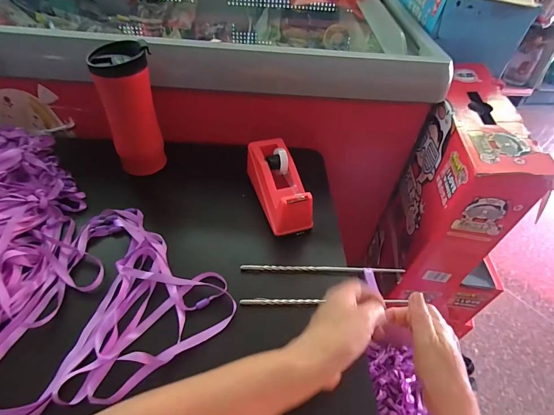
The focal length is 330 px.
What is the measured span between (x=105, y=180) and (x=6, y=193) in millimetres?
197

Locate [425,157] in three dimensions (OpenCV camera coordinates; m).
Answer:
(0.281, -0.095, 0.622)

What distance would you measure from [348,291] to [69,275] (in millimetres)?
346

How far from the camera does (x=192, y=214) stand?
794 millimetres

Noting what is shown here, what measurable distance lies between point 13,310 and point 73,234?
0.400 ft

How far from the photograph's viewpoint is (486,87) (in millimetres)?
610

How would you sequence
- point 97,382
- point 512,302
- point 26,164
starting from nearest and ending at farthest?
1. point 97,382
2. point 26,164
3. point 512,302

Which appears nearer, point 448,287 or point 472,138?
point 472,138

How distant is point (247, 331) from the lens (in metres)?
0.394

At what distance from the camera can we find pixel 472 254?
566mm

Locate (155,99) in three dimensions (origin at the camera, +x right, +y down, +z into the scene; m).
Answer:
(-0.221, -0.197, 0.599)

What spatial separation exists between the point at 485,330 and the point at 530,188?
1.071 metres

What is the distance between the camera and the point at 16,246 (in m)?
0.413

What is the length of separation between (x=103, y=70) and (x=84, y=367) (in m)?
0.359

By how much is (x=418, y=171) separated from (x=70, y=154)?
0.645m

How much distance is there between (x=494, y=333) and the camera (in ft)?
4.135

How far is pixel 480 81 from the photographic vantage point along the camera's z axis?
2.055ft

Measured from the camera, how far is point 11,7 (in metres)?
1.078

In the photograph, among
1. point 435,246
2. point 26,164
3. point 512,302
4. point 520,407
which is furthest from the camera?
point 512,302

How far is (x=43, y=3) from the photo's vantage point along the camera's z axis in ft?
3.831

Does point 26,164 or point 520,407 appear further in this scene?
point 520,407

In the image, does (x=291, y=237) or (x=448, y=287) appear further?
(x=448, y=287)

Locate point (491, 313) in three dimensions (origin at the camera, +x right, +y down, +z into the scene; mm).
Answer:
(864, 429, 1324)
